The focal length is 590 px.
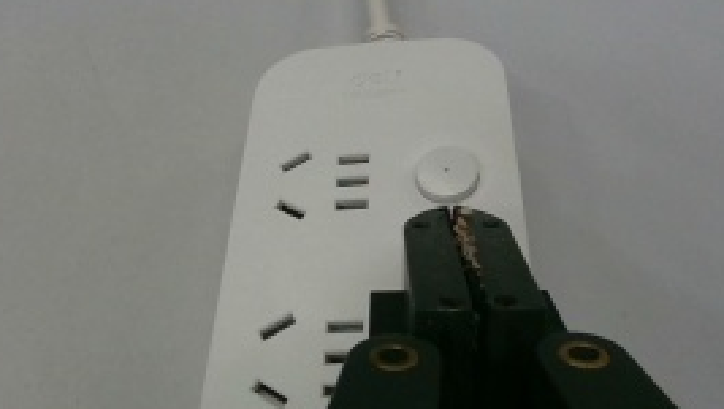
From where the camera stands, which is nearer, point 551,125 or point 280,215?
point 280,215

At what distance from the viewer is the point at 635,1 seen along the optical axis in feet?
0.626

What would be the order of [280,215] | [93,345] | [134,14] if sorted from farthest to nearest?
[134,14]
[93,345]
[280,215]

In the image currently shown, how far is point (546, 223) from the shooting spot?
0.508ft

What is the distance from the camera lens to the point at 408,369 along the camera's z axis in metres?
0.066

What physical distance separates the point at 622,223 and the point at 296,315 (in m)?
0.089

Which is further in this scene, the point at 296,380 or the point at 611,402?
the point at 296,380

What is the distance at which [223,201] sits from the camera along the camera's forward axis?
0.176m

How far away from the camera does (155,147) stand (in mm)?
191

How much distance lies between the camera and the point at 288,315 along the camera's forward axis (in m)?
0.122

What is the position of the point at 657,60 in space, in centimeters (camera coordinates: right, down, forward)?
(9.2, -4.5, 17.7)

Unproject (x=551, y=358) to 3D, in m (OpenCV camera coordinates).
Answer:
(0.022, 0.018, 0.066)

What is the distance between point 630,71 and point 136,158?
15.6cm

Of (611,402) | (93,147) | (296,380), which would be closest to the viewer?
(611,402)

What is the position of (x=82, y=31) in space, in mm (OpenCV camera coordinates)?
(-104, -65, 228)

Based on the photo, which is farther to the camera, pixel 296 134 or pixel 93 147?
pixel 93 147

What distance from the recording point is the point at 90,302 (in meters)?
0.166

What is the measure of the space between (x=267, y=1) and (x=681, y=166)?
153 mm

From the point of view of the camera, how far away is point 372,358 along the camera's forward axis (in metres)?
0.069

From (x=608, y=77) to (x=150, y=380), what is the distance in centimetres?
15.5

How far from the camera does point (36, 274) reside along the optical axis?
174mm

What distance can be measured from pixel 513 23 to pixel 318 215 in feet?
0.352

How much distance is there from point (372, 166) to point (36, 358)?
10.3 centimetres
